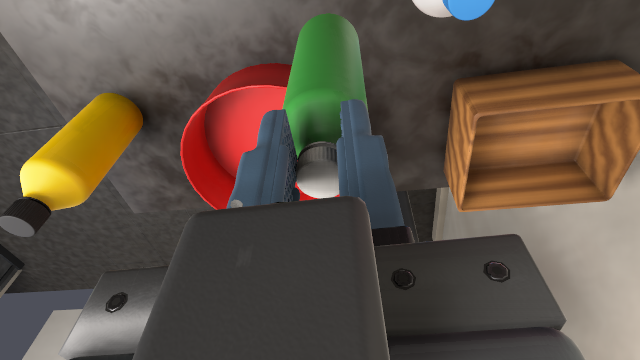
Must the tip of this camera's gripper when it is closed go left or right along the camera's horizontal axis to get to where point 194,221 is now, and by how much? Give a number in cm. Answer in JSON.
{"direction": "left", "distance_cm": 2.0}

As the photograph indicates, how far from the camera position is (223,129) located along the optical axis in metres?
0.562

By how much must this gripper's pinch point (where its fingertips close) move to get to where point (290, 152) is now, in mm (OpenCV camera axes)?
(-12, 10, -9)

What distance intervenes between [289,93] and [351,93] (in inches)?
1.33

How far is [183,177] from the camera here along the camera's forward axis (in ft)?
2.103

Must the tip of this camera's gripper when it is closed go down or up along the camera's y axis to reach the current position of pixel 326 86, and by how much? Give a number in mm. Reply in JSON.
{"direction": "up", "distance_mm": 23}

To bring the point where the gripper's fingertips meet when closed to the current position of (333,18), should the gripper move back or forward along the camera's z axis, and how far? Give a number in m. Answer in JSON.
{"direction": "forward", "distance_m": 0.087}

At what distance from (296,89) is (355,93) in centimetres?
3.0

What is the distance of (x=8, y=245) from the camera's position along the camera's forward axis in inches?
93.67

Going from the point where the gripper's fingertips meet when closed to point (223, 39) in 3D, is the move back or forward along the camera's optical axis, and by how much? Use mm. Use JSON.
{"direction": "forward", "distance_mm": 312}

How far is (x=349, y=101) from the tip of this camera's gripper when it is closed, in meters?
0.022

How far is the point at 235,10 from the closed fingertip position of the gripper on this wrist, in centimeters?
36.4

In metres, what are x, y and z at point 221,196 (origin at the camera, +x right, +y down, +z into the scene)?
(-0.169, 0.028, 0.587)

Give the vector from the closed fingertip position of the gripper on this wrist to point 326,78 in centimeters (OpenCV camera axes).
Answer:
(0.4, -2.9, 1.7)

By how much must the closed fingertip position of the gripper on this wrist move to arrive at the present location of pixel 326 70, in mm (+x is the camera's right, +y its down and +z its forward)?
(5, -36, 24)

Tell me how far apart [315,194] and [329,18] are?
14.8 cm

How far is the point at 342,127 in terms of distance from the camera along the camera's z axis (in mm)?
133

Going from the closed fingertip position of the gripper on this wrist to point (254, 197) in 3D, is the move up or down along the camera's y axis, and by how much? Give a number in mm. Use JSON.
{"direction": "down", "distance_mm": 28}

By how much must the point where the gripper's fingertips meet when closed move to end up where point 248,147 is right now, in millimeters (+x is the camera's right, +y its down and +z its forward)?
(-121, -33, 428)

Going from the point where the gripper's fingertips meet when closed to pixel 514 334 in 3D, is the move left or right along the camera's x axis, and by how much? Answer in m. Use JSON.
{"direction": "right", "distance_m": 0.033}
